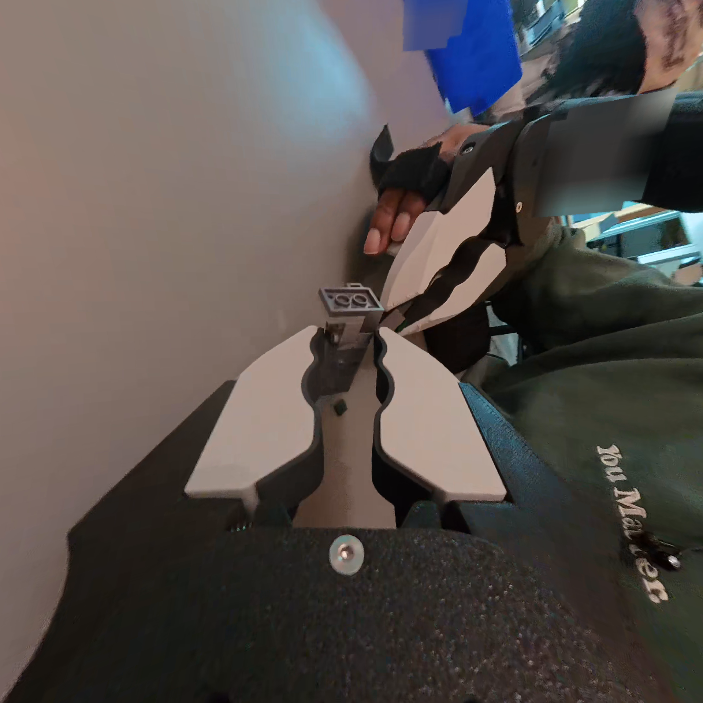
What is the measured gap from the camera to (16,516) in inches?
3.40

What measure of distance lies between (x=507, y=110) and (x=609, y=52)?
383 millimetres

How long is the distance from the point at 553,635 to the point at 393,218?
0.182 meters

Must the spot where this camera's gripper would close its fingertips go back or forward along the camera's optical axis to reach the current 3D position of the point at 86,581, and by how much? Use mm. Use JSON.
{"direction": "back", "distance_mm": 95}

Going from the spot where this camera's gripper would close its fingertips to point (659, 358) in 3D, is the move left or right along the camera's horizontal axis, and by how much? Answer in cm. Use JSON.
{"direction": "right", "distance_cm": 33.4}

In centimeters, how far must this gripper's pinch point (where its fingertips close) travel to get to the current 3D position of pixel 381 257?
13.7

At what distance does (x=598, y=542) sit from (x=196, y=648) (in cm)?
32.0

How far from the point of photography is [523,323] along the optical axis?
453 millimetres

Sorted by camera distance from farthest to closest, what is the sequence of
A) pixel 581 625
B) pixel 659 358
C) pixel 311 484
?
pixel 659 358, pixel 311 484, pixel 581 625

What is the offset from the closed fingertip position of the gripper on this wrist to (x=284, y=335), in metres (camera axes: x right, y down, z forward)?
(-0.037, 0.000, 0.025)

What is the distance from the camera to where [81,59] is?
0.111 m

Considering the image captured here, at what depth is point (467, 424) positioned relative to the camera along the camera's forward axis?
79 mm

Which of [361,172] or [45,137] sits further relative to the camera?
[361,172]

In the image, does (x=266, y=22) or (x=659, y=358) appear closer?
(x=266, y=22)

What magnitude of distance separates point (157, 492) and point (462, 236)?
170 mm

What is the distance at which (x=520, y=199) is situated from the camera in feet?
0.570

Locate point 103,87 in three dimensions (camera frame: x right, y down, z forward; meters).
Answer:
(-0.097, -0.103, 0.115)

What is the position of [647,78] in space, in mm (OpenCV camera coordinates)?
(703, -648, 700)

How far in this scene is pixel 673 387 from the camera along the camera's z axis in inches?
11.50

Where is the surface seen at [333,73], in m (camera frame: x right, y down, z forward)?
(-0.014, -0.222, 0.236)

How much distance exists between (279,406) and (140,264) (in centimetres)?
8.9

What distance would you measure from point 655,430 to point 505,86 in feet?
1.633

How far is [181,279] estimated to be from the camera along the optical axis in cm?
12.9

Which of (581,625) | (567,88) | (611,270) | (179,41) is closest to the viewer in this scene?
(581,625)

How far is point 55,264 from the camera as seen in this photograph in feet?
0.324

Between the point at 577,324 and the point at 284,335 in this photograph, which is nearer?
the point at 284,335

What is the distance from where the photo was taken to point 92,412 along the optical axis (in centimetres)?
10.2
